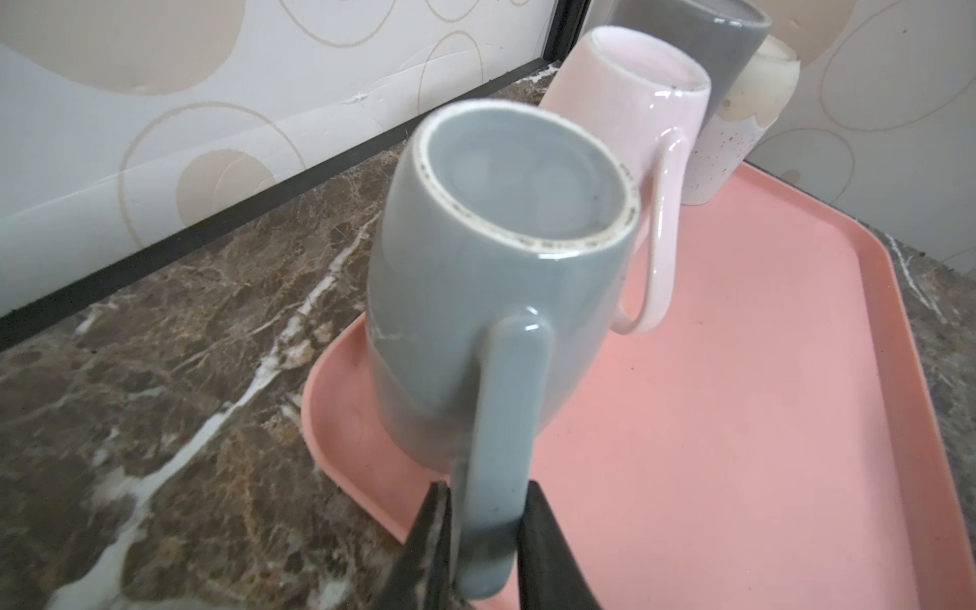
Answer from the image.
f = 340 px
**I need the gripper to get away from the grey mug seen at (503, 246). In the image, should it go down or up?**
down

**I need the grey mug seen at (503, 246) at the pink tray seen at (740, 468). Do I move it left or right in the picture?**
right

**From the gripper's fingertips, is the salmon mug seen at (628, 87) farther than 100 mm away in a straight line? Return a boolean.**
true

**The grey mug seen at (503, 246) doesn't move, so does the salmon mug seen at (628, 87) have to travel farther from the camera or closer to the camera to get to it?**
closer

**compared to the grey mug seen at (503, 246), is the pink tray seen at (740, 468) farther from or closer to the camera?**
farther

